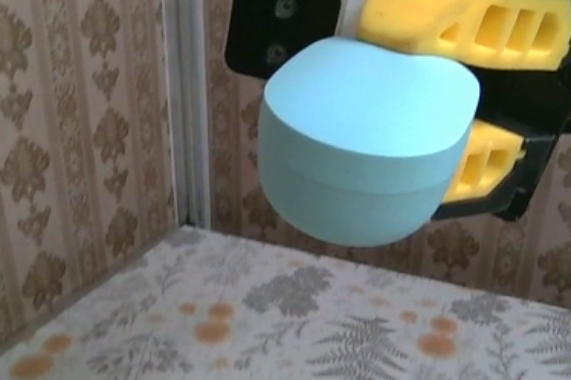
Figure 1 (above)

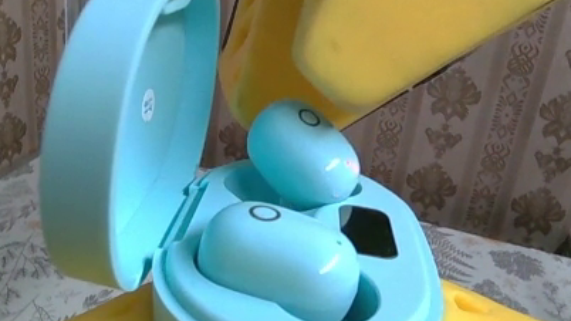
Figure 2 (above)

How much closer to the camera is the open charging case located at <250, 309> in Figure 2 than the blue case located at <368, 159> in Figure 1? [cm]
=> 4.0 cm
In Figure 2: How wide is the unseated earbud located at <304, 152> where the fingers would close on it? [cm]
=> 2.0 cm
